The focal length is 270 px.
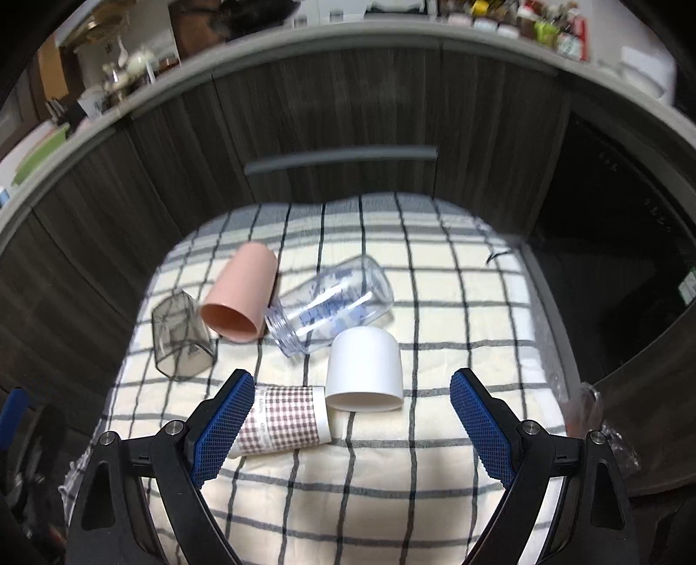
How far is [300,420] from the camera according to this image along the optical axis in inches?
7.68

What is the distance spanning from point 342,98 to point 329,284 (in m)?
0.59

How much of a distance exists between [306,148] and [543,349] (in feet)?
3.22

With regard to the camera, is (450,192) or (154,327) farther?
(450,192)

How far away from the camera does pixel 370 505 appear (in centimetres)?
18.8

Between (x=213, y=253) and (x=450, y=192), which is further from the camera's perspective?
(x=450, y=192)

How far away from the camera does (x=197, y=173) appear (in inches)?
28.27

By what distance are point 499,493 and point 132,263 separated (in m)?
1.05

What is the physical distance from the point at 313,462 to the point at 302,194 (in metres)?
0.78

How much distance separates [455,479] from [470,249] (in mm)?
295

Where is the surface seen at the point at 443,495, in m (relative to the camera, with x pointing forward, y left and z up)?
(0.185, -0.084, -0.179)

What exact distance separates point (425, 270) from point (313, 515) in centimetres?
30.8

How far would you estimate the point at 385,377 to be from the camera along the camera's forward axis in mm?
201

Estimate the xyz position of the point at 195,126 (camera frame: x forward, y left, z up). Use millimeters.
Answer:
(578, 472, 520)

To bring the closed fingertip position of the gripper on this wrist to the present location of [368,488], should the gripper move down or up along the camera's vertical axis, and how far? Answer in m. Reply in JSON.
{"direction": "down", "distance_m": 0.135}

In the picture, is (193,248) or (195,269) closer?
(195,269)

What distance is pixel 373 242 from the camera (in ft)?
1.23

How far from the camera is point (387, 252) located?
0.36 m

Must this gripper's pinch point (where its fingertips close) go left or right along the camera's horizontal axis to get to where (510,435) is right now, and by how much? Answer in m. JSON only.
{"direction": "right", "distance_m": 0.048}

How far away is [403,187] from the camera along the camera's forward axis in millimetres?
773

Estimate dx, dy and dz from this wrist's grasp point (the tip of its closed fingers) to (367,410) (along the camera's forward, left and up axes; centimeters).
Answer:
(10.9, -1.4, -6.9)

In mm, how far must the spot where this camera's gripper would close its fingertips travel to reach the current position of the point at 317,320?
127

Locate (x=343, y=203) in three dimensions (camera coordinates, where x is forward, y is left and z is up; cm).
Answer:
(43.9, 1.5, 16.5)

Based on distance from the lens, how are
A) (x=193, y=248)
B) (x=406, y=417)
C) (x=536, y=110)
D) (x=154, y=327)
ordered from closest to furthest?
(x=406, y=417)
(x=154, y=327)
(x=193, y=248)
(x=536, y=110)

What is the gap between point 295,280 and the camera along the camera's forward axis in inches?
13.69

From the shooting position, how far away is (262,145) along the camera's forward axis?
665mm

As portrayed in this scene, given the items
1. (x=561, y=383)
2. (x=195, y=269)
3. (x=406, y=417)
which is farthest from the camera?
(x=561, y=383)
